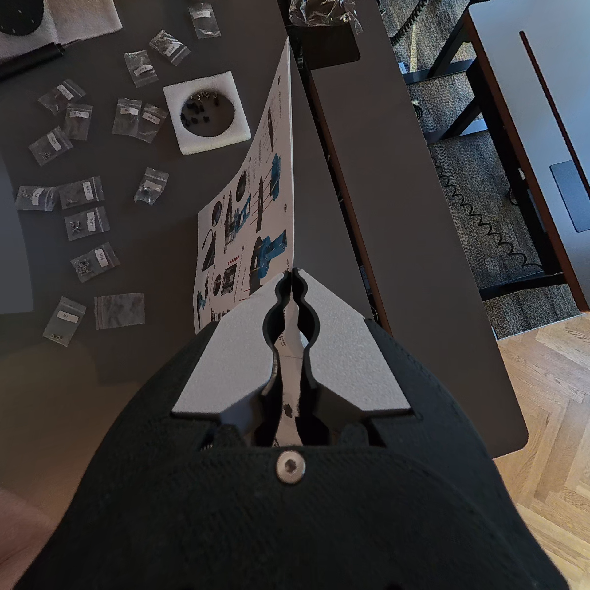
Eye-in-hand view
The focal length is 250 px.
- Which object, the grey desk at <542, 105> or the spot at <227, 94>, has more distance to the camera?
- The grey desk at <542, 105> is further away.
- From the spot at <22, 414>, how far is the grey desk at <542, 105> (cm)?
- Around 163.7 cm.
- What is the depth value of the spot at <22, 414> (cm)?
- That's 35.0 cm.
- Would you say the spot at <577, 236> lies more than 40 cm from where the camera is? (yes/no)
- yes
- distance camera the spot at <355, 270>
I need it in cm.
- Close to 39.5 cm.
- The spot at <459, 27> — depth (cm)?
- 135.7 cm from the camera.
